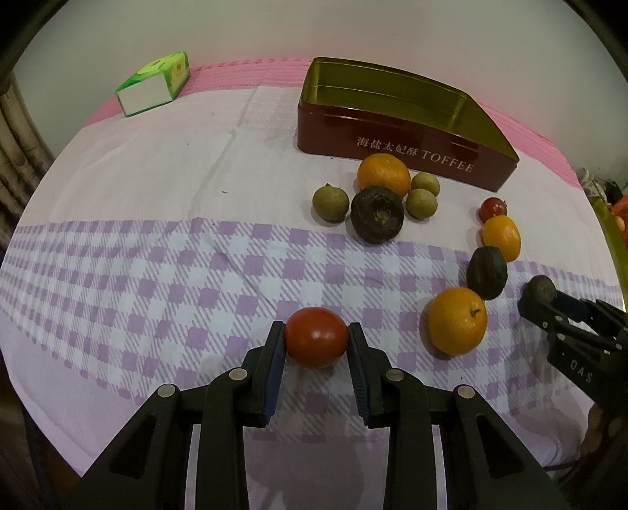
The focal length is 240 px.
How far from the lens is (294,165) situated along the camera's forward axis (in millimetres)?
197

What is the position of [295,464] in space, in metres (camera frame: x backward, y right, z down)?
(-0.104, -0.011, 0.113)

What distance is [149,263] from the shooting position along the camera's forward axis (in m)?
0.149

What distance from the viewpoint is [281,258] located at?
15.8 centimetres

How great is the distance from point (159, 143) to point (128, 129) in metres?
0.112

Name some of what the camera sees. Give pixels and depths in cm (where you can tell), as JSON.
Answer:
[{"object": "red tomato", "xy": [316, 337], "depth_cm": 10.3}, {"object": "green tissue pack", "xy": [155, 84]}, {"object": "gold-rimmed container", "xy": [612, 239]}]

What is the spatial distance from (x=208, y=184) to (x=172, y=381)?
0.155 meters

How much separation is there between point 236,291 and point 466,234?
0.188 metres

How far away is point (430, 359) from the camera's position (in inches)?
5.30

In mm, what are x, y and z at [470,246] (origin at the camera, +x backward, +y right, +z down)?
(-174, 130, -16)

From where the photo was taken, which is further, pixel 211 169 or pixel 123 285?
pixel 211 169

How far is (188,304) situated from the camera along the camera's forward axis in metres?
0.140

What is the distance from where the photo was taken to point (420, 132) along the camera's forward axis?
0.164 meters

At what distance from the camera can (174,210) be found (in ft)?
0.561

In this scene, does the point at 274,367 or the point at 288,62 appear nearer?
the point at 274,367

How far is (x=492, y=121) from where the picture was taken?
0.204 meters

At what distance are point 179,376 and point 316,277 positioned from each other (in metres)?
0.108

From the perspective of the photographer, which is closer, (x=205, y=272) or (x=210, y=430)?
(x=210, y=430)
